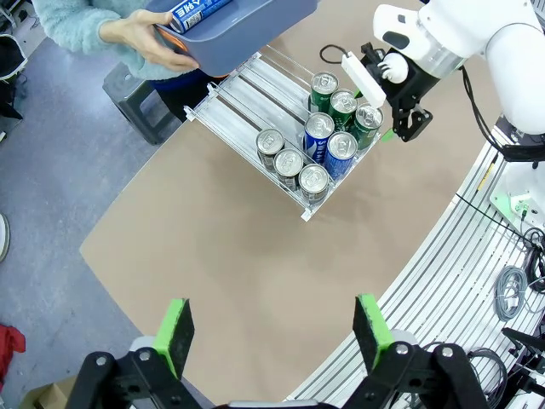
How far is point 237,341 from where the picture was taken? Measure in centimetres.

~59.6 centimeters.

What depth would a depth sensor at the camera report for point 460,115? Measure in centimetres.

~64.2 centimeters.

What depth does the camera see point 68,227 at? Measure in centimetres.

~160.3 centimeters.

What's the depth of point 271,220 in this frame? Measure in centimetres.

~63.7 centimeters.

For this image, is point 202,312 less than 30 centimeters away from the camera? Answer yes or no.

No.

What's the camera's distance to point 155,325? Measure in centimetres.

~61.5 centimeters.

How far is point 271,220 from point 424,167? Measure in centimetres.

~36.2 centimeters.

